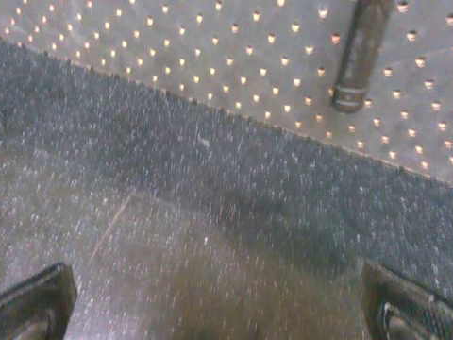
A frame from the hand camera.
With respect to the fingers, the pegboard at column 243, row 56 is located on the right.
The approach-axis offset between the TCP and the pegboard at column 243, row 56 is 16 centimeters.
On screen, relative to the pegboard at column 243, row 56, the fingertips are lower.
